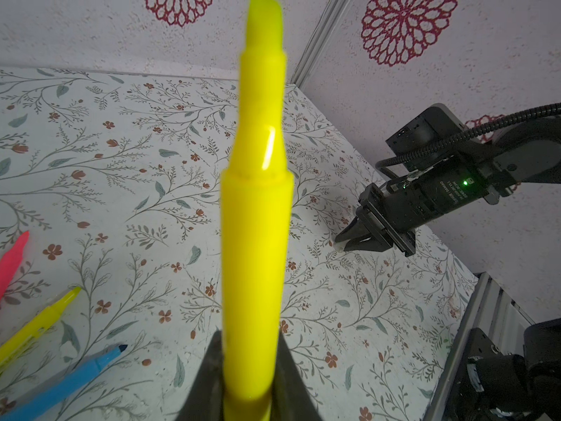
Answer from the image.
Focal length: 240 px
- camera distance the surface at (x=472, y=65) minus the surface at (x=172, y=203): 24.6 centimeters.
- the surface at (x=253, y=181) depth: 4.5 centimeters.
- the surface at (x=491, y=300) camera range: 57.9 centimeters.
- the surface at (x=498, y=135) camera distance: 28.5 centimeters.
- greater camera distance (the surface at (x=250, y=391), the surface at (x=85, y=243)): The surface at (x=85, y=243).
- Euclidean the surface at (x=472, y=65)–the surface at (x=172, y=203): 68.4 centimeters.
